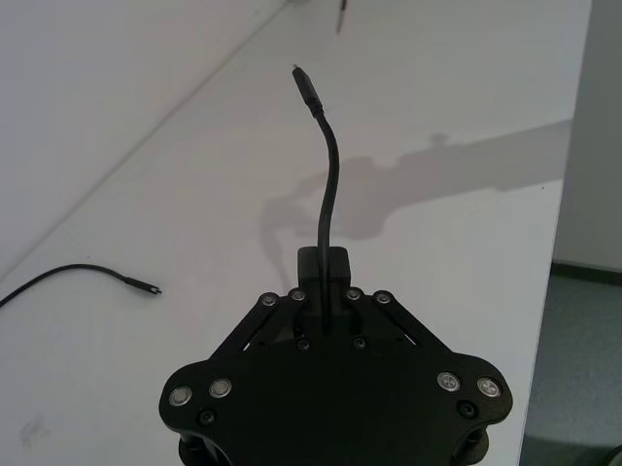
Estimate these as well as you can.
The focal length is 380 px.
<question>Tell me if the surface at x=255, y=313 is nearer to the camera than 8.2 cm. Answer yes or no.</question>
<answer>no</answer>
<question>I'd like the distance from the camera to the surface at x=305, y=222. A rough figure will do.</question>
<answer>32 cm</answer>
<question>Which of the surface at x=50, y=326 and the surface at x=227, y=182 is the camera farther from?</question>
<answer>the surface at x=227, y=182</answer>
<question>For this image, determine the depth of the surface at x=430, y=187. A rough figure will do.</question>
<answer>33 cm</answer>
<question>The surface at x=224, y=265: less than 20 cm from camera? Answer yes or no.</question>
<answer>no</answer>
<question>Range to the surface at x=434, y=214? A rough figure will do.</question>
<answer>30 cm</answer>
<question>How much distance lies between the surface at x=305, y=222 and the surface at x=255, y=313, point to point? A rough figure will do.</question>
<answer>19 cm</answer>
